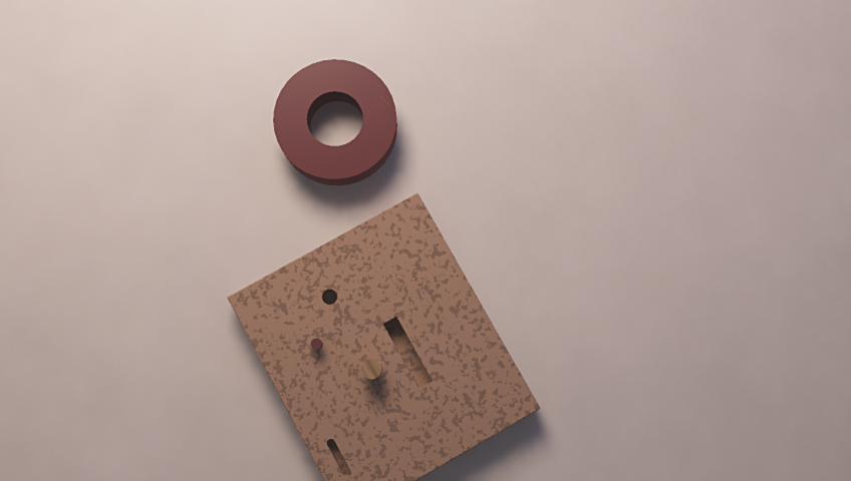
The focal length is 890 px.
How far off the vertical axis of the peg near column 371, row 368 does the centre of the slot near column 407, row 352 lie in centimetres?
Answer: 2.1
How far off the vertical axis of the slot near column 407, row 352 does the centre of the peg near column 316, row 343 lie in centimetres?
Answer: 5.0
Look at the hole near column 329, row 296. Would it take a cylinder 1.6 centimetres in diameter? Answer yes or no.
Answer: No.
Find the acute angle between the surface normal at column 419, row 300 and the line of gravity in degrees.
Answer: 0
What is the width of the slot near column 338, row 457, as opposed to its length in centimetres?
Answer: 0.5
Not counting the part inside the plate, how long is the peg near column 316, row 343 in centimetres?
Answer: 0.7
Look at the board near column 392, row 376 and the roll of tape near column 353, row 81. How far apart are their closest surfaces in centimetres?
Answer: 2.5
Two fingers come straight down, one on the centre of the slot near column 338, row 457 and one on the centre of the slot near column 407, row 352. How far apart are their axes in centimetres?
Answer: 6.8
